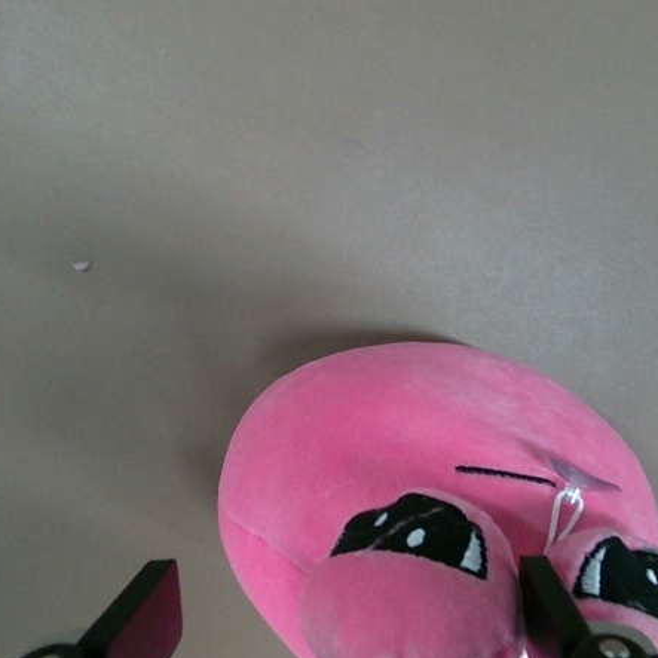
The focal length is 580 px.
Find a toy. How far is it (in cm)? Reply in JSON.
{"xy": [395, 474], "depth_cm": 18.2}
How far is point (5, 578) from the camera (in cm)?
31.7
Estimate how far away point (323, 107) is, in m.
0.279
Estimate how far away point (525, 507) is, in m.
0.175
